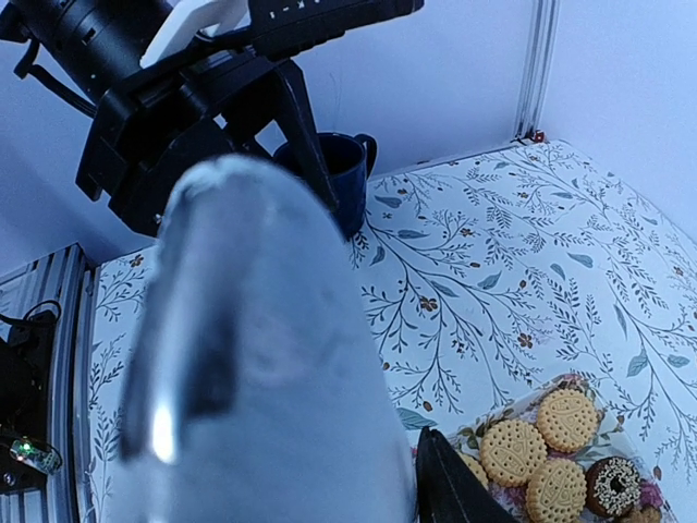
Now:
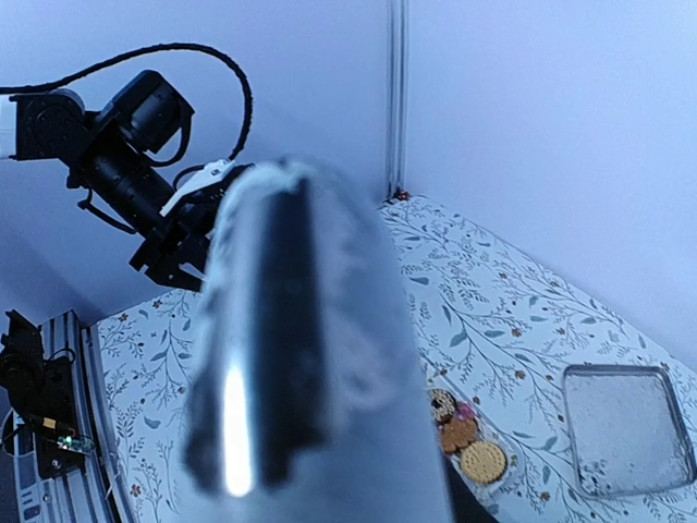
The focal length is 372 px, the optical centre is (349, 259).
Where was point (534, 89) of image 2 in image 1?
out of view
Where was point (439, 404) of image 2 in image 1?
[621, 485]
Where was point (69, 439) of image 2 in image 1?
[27, 447]
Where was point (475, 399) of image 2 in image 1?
[656, 471]
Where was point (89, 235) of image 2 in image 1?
hidden
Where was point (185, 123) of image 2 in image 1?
moved
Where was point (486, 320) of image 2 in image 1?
[668, 338]
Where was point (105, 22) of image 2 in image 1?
out of view
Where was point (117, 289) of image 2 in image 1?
hidden
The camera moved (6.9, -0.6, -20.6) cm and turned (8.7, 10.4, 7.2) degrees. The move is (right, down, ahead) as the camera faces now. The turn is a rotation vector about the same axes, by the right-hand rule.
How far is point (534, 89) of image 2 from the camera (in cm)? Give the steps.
Same point in image 1: out of view, so can't triangulate
Depth ≈ 49.6 cm
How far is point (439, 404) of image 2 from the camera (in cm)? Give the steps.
Same point in image 1: (621, 485)
Lens distortion: too large to triangulate
Depth ≈ 38.2 cm
